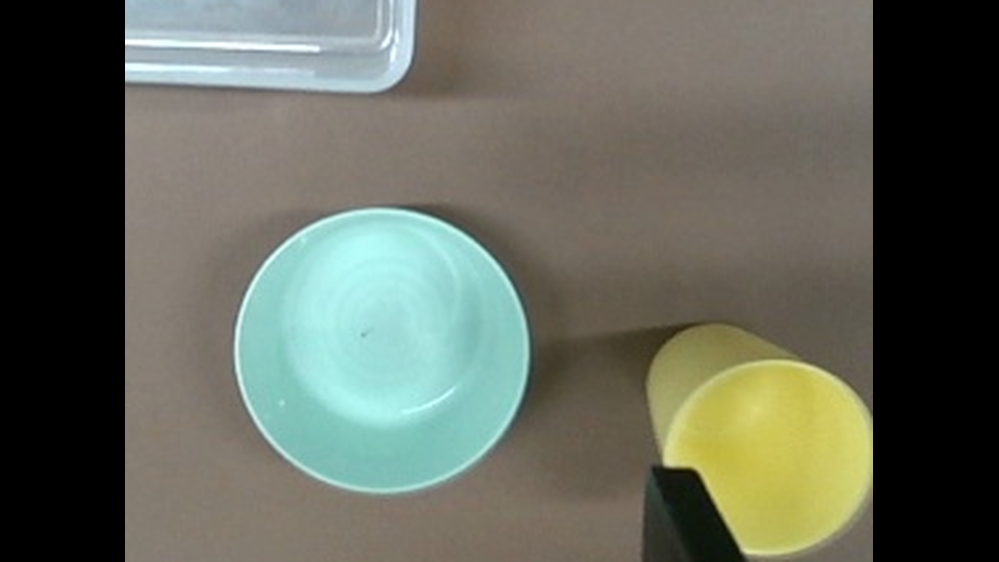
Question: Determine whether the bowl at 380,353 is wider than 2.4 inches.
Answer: yes

